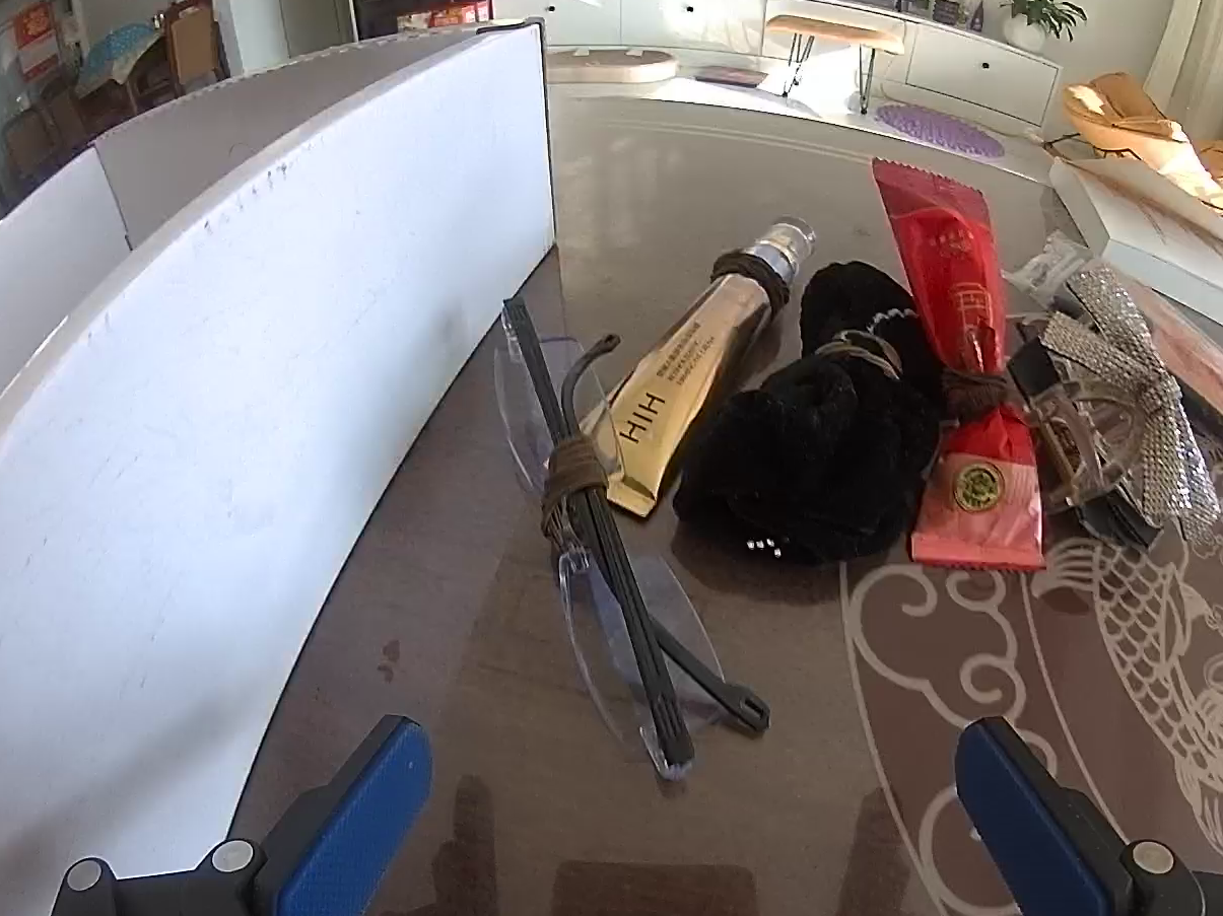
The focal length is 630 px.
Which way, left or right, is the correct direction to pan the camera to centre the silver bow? right
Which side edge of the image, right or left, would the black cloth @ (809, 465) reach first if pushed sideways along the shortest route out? right
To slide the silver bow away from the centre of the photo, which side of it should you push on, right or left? left
